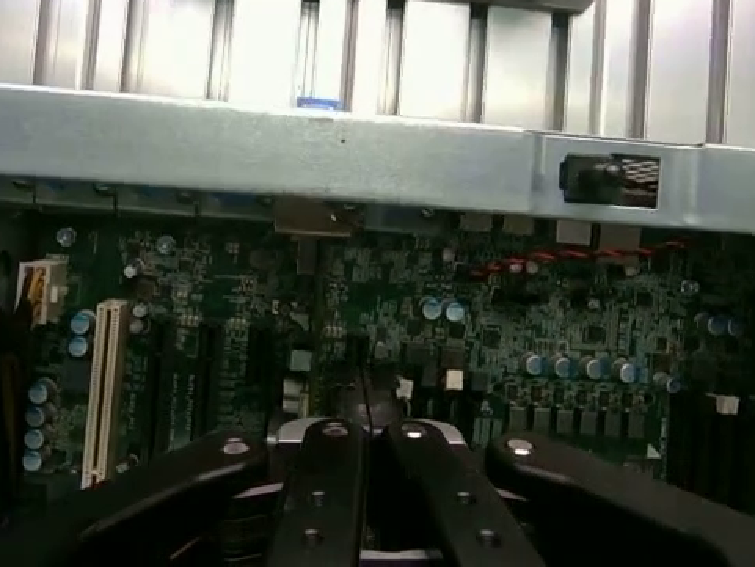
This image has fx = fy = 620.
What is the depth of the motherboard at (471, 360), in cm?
26.8
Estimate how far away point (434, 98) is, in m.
0.290
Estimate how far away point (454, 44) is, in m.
0.292
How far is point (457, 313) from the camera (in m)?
0.259
